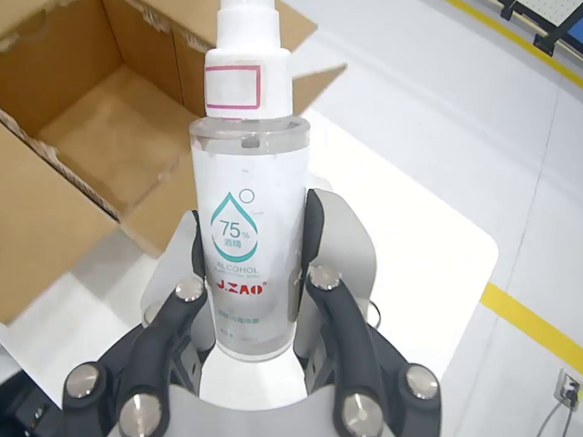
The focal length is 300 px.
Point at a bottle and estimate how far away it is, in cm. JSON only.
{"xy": [248, 145], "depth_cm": 8.4}
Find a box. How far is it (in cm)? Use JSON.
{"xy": [53, 133], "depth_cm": 46.5}
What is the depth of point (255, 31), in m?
0.084
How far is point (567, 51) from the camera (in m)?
1.645
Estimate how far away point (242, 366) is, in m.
0.388
